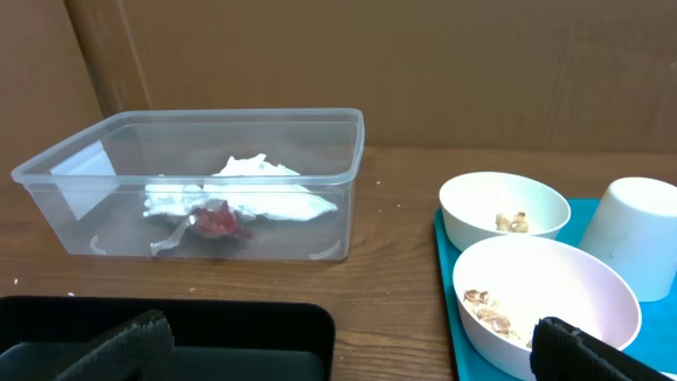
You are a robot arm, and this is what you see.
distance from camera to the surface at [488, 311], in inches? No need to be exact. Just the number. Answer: 11
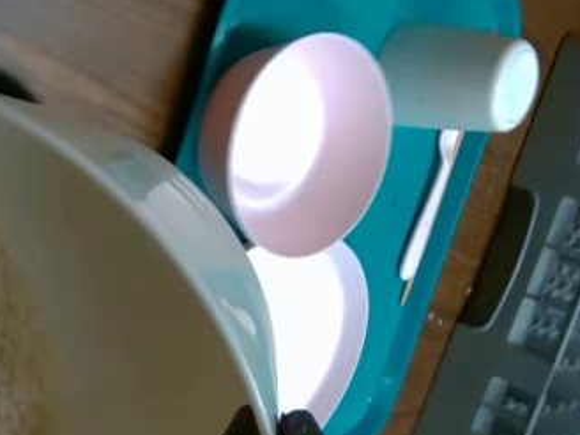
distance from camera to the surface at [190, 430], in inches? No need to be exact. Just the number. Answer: 5
